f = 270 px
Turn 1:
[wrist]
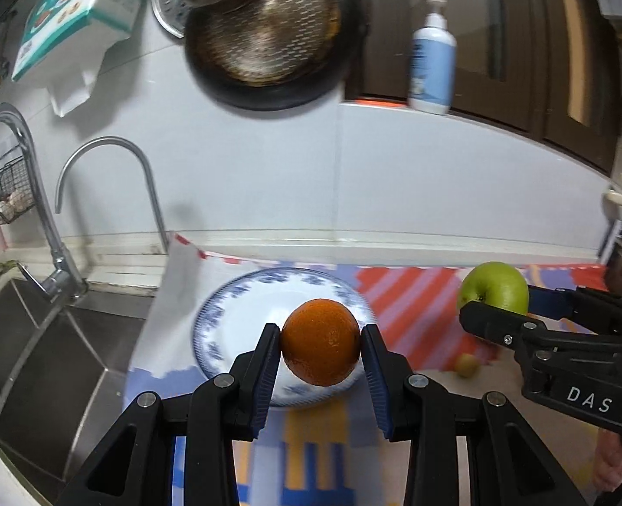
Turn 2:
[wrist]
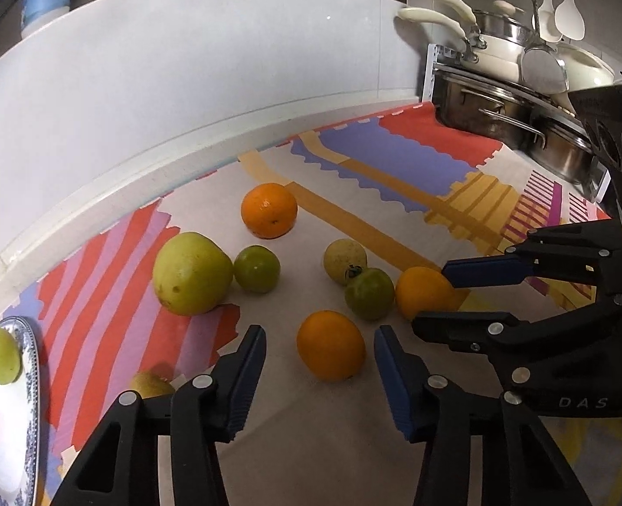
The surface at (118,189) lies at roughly 21cm from the camera.
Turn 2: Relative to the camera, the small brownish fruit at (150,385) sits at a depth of 10cm.
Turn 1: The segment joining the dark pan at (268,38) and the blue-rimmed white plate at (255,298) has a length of 32cm.
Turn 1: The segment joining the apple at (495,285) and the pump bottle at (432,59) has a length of 32cm.
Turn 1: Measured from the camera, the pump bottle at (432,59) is 26cm away.
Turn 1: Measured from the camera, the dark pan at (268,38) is 22cm away.
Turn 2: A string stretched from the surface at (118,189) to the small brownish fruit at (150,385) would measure 20cm.
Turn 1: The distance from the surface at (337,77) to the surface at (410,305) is 31cm.
